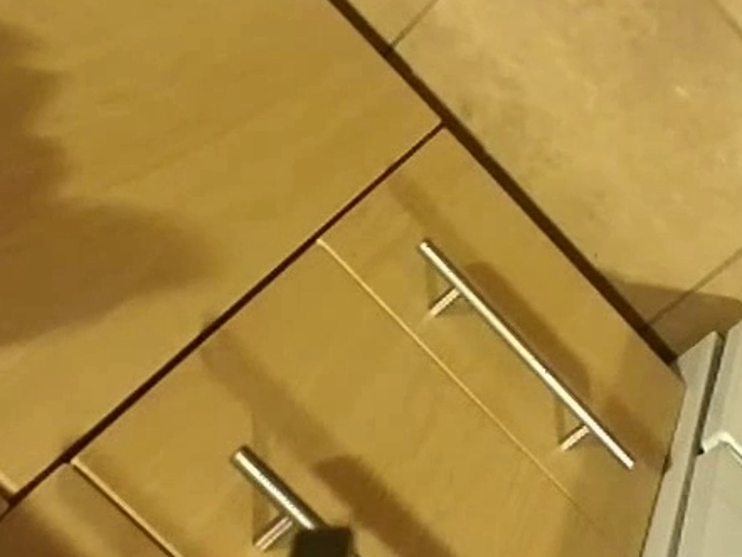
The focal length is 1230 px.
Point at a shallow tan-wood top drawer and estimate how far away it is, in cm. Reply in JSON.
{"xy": [534, 342], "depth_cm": 93.1}
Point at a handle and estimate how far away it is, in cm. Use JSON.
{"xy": [460, 286], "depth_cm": 83.5}
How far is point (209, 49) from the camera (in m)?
0.82
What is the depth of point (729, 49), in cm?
105.2
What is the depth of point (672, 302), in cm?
117.5
